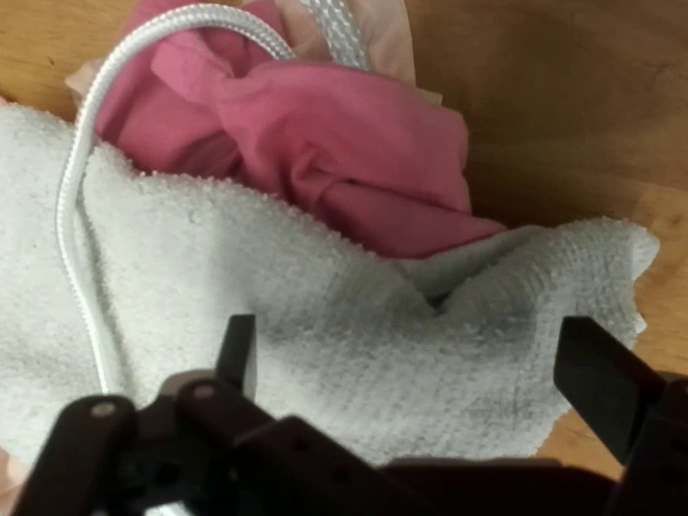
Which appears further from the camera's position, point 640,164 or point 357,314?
point 640,164

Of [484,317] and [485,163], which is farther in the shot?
[485,163]

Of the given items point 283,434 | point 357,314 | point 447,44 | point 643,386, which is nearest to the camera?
point 283,434

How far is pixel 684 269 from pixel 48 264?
0.886 ft

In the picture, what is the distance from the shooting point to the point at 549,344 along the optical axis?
17.3 cm

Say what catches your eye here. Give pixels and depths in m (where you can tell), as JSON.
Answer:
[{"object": "pink cloth", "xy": [331, 147], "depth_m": 0.170}, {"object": "white rope", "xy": [73, 184]}]

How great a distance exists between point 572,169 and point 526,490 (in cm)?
19.0

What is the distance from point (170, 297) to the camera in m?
0.18

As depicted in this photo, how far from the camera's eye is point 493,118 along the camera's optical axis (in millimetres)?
246

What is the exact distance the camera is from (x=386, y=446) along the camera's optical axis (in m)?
0.18

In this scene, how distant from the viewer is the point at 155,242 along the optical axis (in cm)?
17.4

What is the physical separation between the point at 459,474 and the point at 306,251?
8.2cm

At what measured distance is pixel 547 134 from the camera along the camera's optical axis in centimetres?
24.7

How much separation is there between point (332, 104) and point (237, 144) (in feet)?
0.12

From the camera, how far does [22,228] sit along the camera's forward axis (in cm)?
20.2

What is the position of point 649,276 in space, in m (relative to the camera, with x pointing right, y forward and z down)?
(0.138, 0.268, 0.008)

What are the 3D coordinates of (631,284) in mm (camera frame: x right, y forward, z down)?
(97, 199, 9)

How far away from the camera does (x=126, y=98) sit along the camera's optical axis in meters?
0.18
